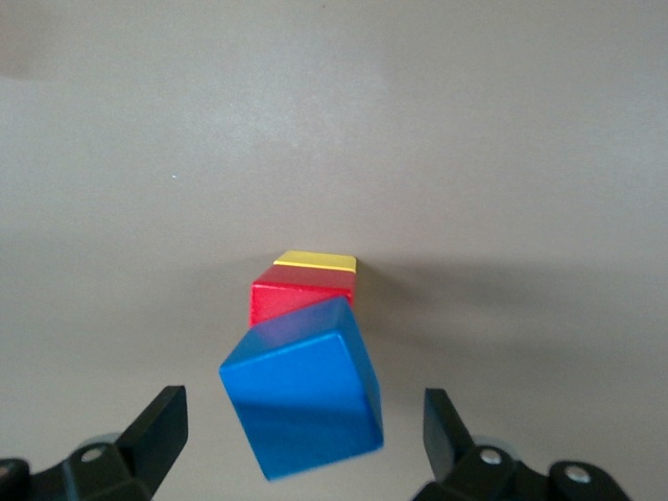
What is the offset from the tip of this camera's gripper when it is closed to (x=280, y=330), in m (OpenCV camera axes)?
(-0.013, -0.027, 0.004)

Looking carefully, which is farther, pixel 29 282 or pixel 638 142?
pixel 29 282

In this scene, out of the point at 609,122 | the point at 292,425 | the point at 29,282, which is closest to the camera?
the point at 292,425

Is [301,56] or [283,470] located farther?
[301,56]

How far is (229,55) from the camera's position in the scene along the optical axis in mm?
270

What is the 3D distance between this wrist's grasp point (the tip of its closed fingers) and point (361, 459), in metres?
0.180

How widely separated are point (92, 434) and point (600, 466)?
0.393 m

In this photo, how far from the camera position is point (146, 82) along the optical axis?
10.85 inches

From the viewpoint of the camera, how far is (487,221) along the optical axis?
27.9 centimetres

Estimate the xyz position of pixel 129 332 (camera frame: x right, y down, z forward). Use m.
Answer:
(-0.156, 0.061, 0.303)

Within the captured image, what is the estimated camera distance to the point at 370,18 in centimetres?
26.3

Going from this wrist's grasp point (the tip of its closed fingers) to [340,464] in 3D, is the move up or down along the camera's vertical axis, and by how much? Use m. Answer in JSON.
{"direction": "down", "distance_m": 0.105}

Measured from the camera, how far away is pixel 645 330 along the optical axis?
0.285 m

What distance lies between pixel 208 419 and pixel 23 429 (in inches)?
5.93

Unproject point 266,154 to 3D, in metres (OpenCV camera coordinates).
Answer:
(-0.048, -0.067, 0.279)

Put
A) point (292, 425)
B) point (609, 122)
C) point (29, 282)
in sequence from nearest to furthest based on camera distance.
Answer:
point (292, 425) → point (609, 122) → point (29, 282)

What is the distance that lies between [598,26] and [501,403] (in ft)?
0.868

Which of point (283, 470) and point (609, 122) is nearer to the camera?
point (283, 470)

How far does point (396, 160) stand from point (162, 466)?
8.65 inches

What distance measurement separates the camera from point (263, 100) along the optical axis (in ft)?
0.898

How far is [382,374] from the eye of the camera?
0.299 meters

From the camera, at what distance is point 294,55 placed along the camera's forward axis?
0.882ft

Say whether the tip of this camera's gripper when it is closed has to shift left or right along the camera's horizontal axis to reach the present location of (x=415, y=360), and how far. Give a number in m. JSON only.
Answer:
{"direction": "right", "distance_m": 0.069}

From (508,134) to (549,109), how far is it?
3.0 cm

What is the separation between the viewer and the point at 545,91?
264 mm

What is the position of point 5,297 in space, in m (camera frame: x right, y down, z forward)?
(-0.251, 0.035, 0.304)

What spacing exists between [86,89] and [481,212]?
0.943ft
